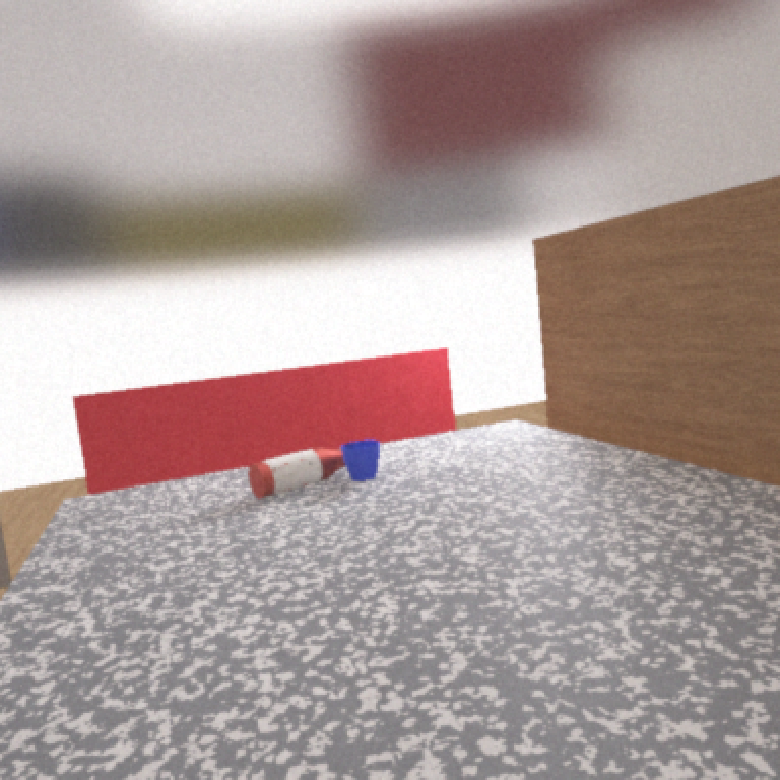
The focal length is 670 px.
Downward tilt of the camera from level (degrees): 7 degrees
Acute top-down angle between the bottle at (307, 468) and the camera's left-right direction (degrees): 38 degrees
